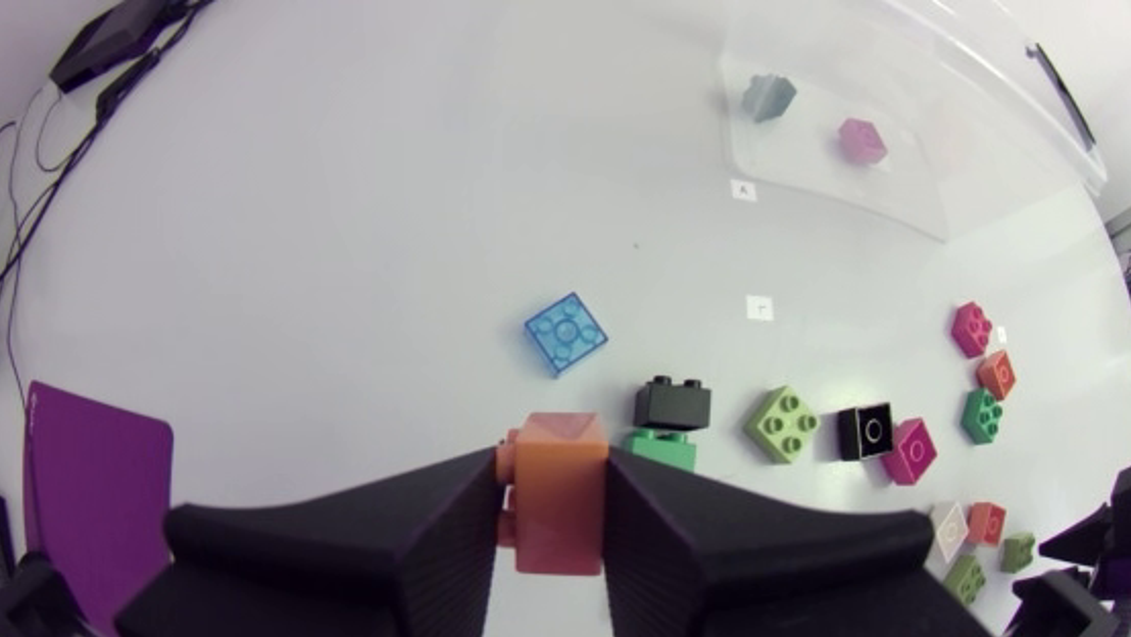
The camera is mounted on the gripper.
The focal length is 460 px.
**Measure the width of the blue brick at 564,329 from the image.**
1.2 inches

